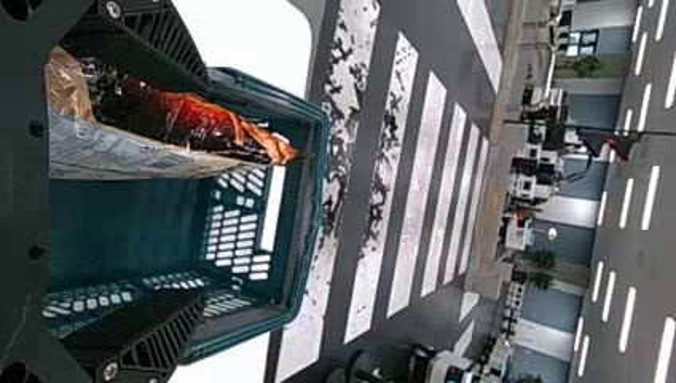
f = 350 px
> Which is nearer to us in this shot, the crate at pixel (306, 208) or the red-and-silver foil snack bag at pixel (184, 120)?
the red-and-silver foil snack bag
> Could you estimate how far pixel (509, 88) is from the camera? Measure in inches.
roughly 231.0 inches
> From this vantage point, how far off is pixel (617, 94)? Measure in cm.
roughly 1148.3 centimeters
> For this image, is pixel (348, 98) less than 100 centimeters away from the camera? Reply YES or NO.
NO
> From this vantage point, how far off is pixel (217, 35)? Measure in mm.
roughly 380 millimeters
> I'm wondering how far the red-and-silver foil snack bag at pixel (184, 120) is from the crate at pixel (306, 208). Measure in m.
roughly 0.146 meters
